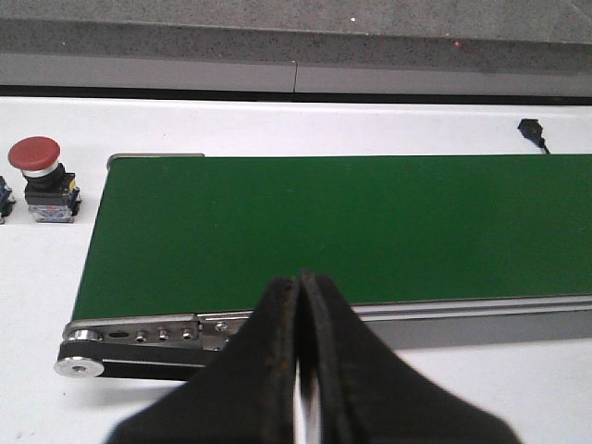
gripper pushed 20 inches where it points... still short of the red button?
No
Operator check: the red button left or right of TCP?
left
